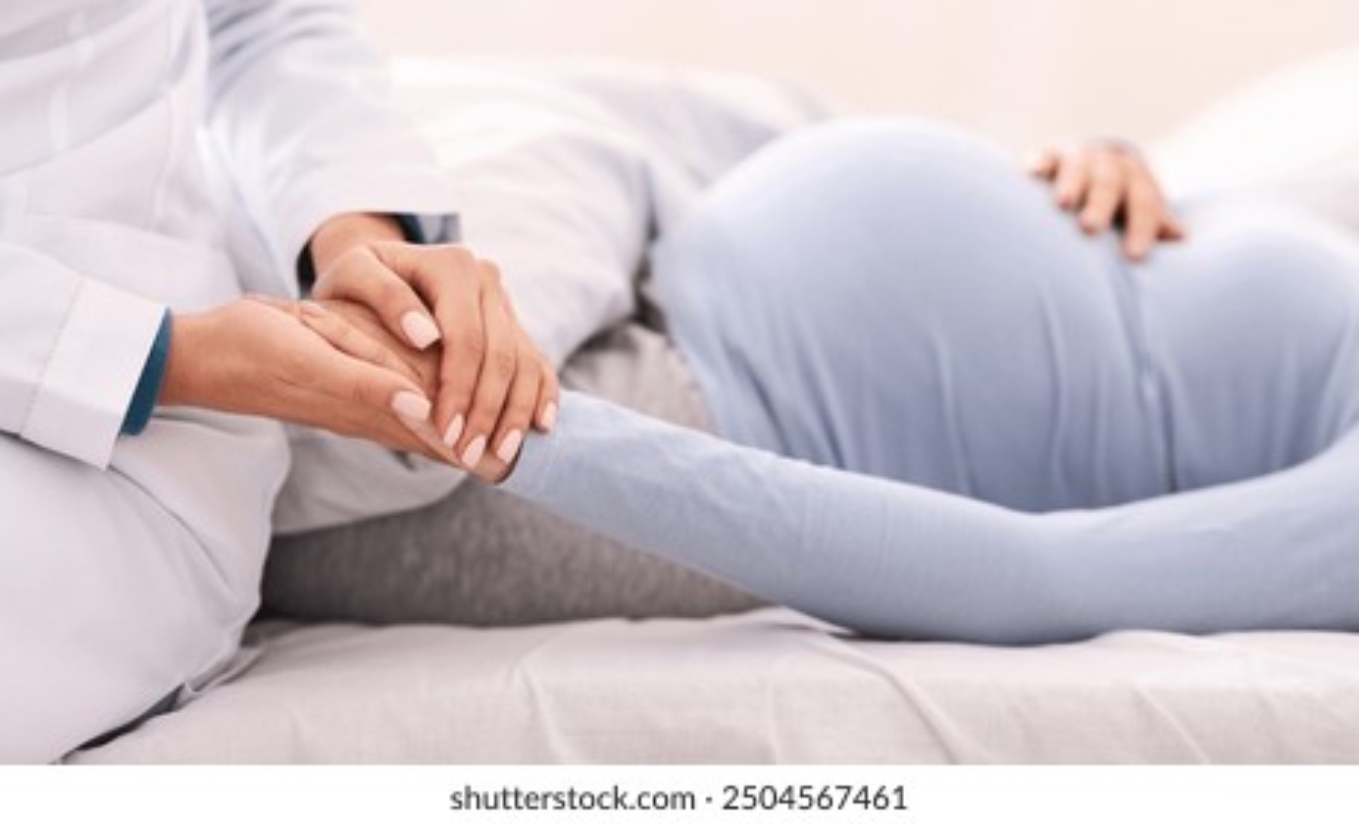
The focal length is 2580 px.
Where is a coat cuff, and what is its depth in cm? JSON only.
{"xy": [92, 372], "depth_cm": 141.5}
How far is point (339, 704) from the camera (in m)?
1.464
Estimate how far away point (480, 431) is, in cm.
143.7
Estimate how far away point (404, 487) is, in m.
1.629
